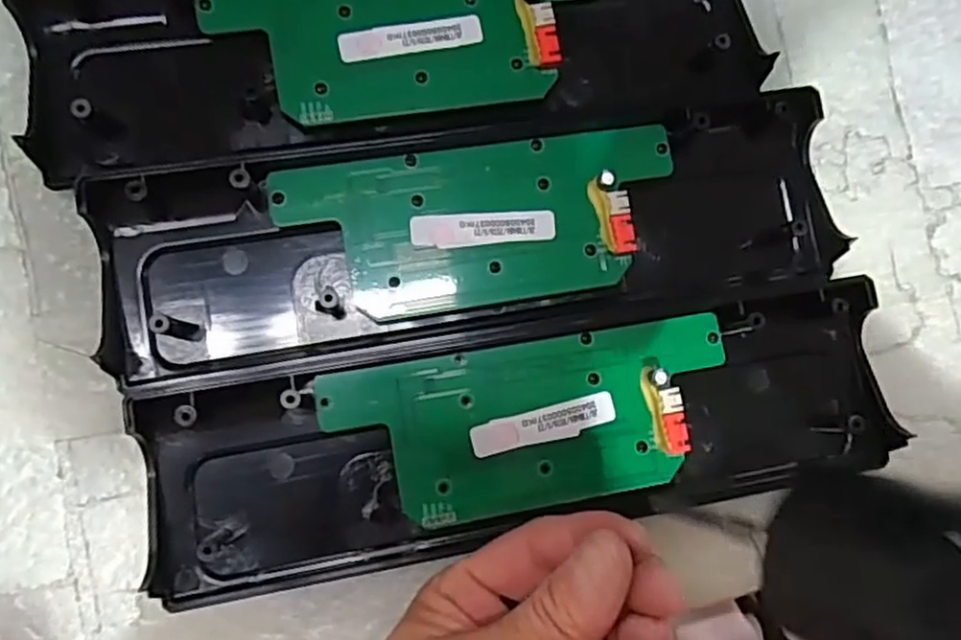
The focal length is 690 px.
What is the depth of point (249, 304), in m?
0.227
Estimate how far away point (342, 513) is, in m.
0.223
